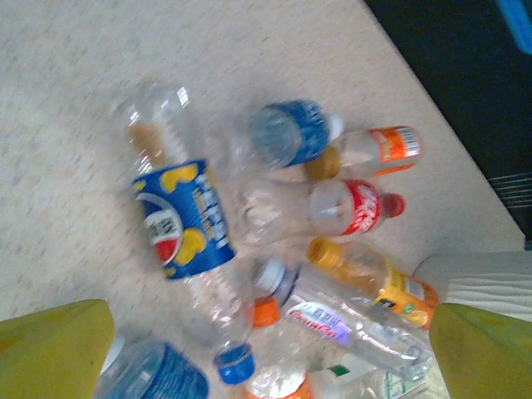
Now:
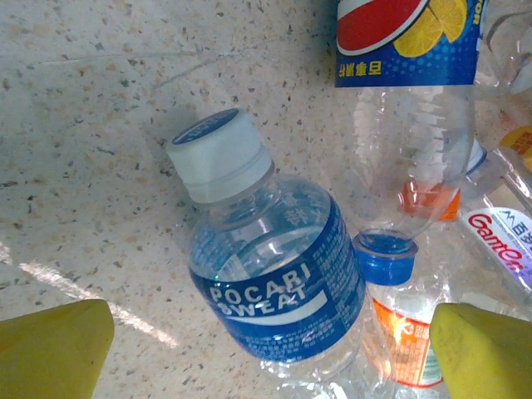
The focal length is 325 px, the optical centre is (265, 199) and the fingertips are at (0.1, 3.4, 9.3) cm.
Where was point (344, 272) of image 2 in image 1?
[179, 392]
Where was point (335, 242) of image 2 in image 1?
[167, 377]
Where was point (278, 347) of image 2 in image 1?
out of view
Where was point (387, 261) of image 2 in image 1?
[235, 366]
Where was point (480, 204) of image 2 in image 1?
[292, 303]
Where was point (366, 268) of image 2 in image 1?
[225, 375]
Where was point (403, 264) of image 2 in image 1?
[245, 363]
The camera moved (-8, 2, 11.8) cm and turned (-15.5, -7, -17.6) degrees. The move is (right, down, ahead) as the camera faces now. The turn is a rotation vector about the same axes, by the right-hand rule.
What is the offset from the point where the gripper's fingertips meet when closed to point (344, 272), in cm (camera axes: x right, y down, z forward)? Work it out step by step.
Match in image 1: (179, 392)
Lens distortion: small
With the camera's turn undone = (179, 392) rotated by (15.5, 7, 17.6) degrees = (192, 261)
Parallax in x = 192 - 344 = -152 px
Pixels from centre = 192 - 265 = -73 px
Depth = (focal length * move right - pixels from centre * move ahead) / parallax = (325 * (-8) - (-73) * 11.8) / (-152) = (-2600 - (-861.4)) / (-152) = -1738.6 / (-152) = 11.4 cm
Right of the camera = (x - centre x) * depth / focal length = (344 - 265) * 11.4 / 325 = 2.8 cm
Down from the camera = (y - centre y) * depth / focal length = (272 - 199) * 11.4 / 325 = 2.6 cm
From the fingertips = (right, down, depth) - fingertips = (2.8, 2.6, 11.4) - (0.1, 3.4, 9.3) = (2.7, -0.8, 2.1) cm
Between the fingers? no
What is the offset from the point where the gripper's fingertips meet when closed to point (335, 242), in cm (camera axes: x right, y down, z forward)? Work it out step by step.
Match in image 1: (167, 377)
Lens distortion: small
With the camera's turn undone = (167, 377) rotated by (15.5, 7, 17.6) degrees = (185, 246)
Parallax in x = 185 - 335 = -150 px
Pixels from centre = 185 - 265 = -80 px
Depth = (focal length * move right - pixels from centre * move ahead) / parallax = (325 * (-8) - (-80) * 11.8) / (-150) = (-2600 - (-944)) / (-150) = -1656 / (-150) = 11.0 cm
Right of the camera = (x - centre x) * depth / focal length = (335 - 265) * 11.0 / 325 = 2.4 cm
Down from the camera = (y - centre y) * depth / focal length = (242 - 199) * 11.0 / 325 = 1.5 cm
From the fingertips = (right, down, depth) - fingertips = (2.4, 1.5, 11.0) - (0.1, 3.4, 9.3) = (2.3, -1.9, 1.7) cm
Between the fingers? no
